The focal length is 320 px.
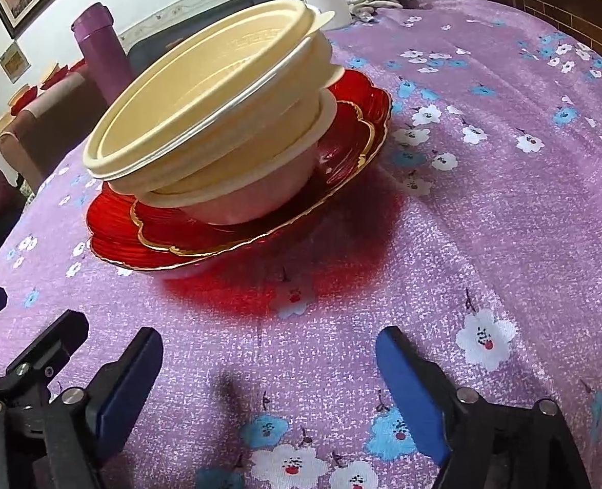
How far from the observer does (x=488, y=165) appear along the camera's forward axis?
0.540 ft

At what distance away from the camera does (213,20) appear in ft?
4.20

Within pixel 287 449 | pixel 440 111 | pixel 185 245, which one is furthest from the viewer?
pixel 440 111

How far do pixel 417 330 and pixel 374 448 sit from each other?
4.9 centimetres

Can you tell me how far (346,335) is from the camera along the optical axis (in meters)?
0.13

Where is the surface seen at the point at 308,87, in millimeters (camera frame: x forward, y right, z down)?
(114, 4, -62)

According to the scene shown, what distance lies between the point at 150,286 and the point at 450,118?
0.24m

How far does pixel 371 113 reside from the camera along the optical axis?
0.18 meters

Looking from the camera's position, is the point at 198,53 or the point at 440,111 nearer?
the point at 198,53

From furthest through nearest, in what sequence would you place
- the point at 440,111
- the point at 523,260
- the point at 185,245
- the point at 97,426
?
the point at 440,111 → the point at 185,245 → the point at 523,260 → the point at 97,426

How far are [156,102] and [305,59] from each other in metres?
0.13

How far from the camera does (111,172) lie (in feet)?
0.37

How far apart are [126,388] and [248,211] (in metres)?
0.11

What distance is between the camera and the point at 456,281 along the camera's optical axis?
0.11m

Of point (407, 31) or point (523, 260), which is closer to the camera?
point (523, 260)

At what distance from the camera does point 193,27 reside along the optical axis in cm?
130.8

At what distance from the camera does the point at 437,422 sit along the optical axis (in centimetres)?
6.5

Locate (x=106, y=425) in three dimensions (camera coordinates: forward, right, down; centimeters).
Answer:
(5.9, -4.8, 4.6)

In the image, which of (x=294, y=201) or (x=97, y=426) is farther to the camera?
(x=294, y=201)

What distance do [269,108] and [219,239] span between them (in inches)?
3.40

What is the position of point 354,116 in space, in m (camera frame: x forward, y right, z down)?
(0.194, 0.037, -0.084)

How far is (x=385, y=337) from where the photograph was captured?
0.340 feet

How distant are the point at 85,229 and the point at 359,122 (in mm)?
266
